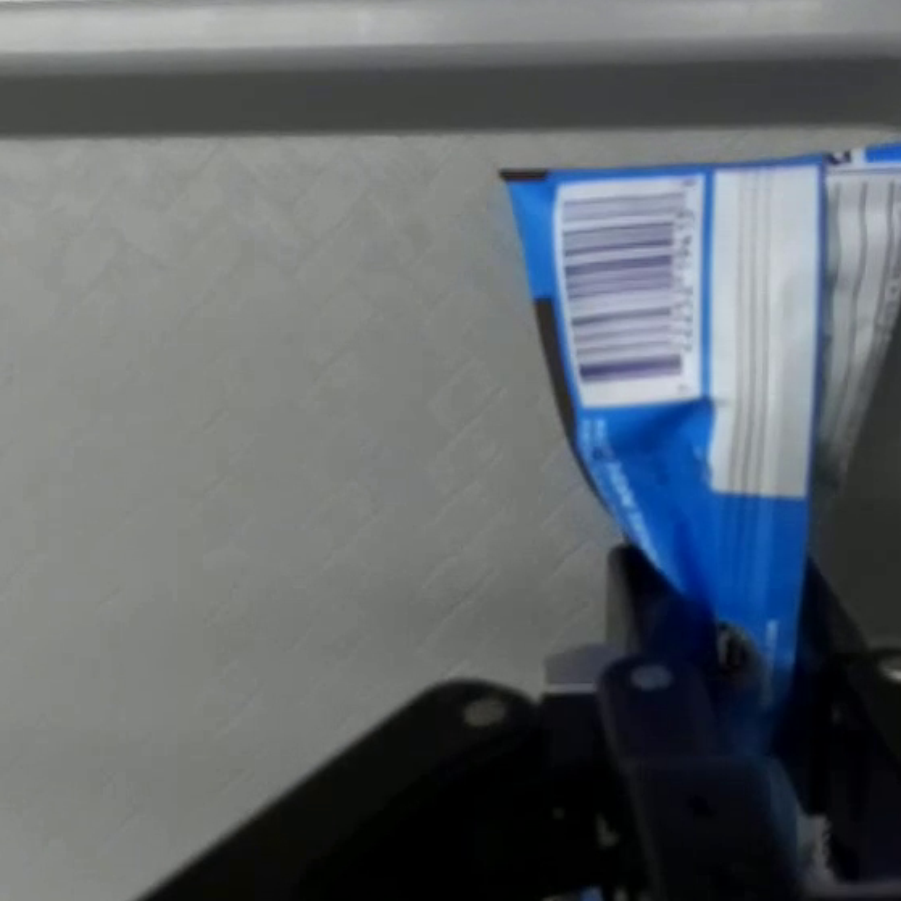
**I'm about to grab the barcode at column 626, row 218. How wide is it?**
1.7 cm

**What's the camera depth reading for the gray tray?**
22.4 cm

**The barcode at column 626, row 218 — how long is it?**
2.6 cm

**Can you tell how far the blue packet is from the camera?**
13.7 cm

